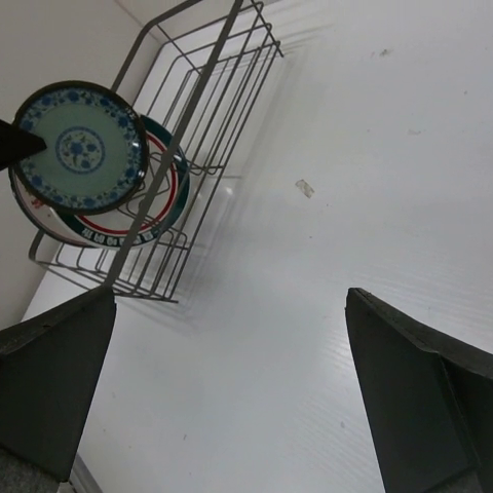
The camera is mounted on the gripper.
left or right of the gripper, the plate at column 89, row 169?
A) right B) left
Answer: B) left
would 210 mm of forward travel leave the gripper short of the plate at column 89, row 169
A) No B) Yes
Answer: B) Yes
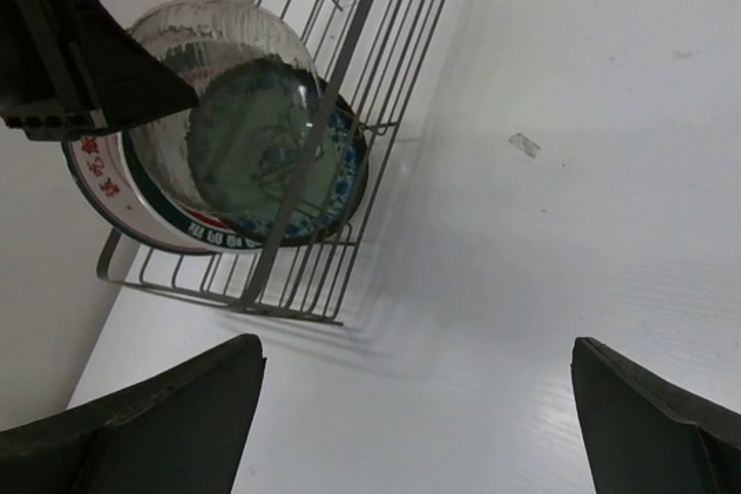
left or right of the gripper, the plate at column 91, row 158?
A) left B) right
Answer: A) left
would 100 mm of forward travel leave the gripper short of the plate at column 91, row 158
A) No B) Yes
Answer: B) Yes
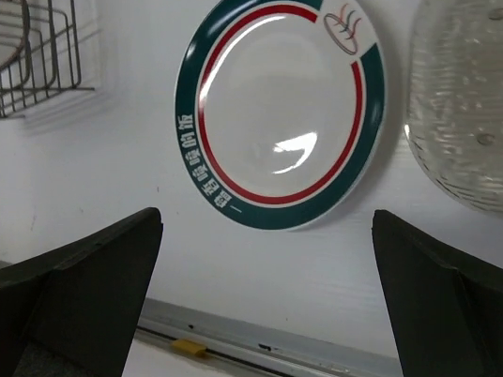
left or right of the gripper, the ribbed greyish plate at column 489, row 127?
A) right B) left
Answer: A) right
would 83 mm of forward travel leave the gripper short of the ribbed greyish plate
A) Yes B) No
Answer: B) No
